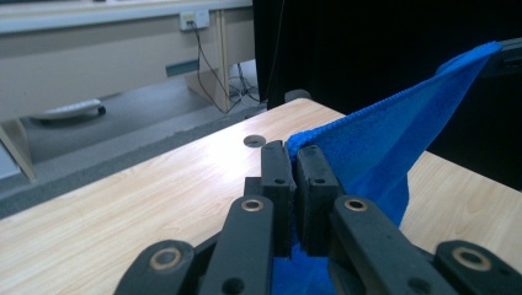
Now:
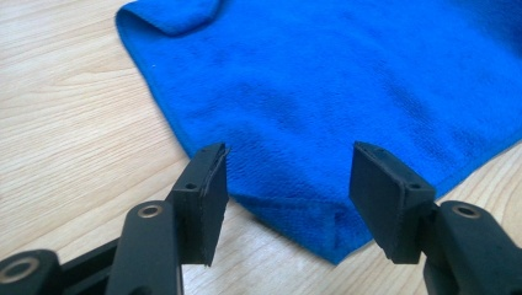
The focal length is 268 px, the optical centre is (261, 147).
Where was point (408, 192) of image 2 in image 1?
on the gripper
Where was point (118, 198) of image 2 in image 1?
out of view
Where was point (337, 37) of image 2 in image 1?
hidden
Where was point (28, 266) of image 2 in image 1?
on the gripper
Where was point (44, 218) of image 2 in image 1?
out of view
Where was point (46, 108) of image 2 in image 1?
out of view
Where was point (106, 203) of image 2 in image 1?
out of view
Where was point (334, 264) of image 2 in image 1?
out of view
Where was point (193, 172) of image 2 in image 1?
on the gripper
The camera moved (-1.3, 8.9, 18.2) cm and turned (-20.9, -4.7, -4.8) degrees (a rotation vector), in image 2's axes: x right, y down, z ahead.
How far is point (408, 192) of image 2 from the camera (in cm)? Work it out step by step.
In image 1: it moves with the camera, so can't triangulate
Depth by eye ≈ 6.6 cm
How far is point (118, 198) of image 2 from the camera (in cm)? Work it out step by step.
In image 1: out of view, so can't triangulate
Depth by eye ≈ 13.6 cm
